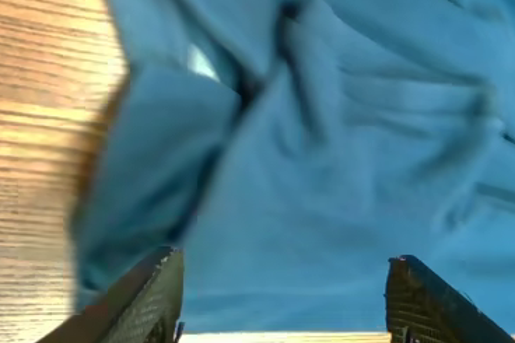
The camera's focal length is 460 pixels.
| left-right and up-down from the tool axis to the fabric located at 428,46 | 9.2cm to the right; 2.1cm down. |
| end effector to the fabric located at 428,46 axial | 21.6cm. |
